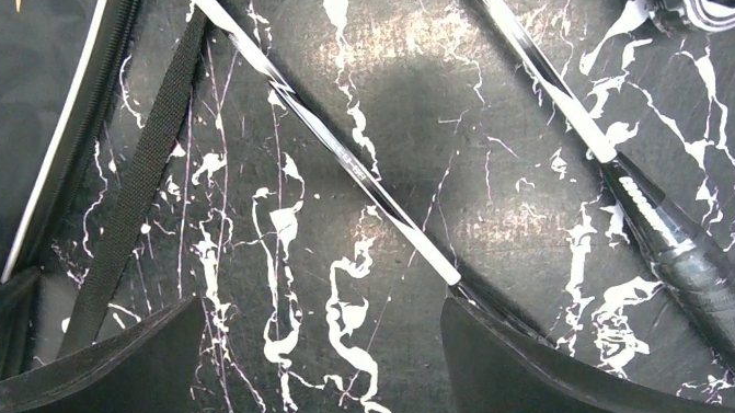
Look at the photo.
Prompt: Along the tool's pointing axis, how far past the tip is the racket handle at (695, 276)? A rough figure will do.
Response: Still 4 centimeters.

